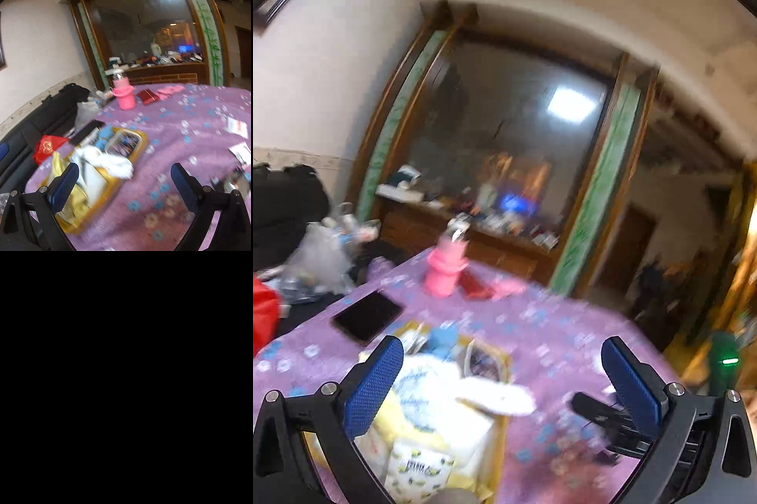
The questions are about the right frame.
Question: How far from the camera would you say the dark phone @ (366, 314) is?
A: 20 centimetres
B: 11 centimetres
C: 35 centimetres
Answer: C

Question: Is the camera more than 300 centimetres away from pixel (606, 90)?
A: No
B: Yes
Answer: A

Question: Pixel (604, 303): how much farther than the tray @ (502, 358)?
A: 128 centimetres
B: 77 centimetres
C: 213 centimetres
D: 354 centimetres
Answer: D

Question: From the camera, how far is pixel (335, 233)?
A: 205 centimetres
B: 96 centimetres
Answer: B

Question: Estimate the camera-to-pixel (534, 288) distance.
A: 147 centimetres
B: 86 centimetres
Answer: B

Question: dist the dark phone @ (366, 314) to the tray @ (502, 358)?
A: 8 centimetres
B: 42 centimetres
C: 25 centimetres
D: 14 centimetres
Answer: C

